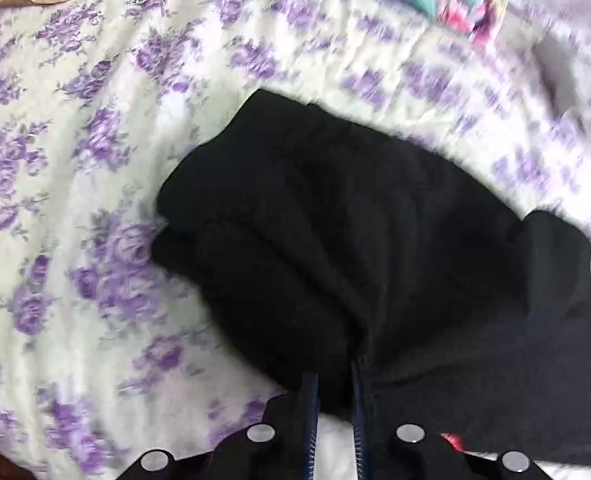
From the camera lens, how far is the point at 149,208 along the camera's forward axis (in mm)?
179

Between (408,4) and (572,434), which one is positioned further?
(408,4)

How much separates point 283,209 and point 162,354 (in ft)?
0.315

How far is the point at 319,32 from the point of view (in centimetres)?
28.4

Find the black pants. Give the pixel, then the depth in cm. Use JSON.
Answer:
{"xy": [365, 264], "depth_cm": 16.6}

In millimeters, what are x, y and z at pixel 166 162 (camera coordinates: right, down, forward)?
(-78, -48, 193)

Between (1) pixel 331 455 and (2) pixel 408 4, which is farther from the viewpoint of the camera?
(2) pixel 408 4

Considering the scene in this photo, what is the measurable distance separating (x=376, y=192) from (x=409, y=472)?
0.155 m

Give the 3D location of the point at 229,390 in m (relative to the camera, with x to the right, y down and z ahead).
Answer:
(-0.035, 0.076, 0.161)

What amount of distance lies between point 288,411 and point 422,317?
0.126 metres

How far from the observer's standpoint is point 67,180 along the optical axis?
173 millimetres

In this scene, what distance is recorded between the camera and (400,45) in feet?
1.020

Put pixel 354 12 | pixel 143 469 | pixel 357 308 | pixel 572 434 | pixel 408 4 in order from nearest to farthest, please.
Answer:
pixel 143 469
pixel 357 308
pixel 572 434
pixel 354 12
pixel 408 4

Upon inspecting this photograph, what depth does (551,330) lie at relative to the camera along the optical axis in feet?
0.740

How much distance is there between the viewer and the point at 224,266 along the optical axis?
0.159 meters

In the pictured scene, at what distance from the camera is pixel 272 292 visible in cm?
15.5

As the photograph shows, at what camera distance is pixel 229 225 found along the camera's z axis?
16.5cm

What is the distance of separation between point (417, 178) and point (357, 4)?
25.1 cm
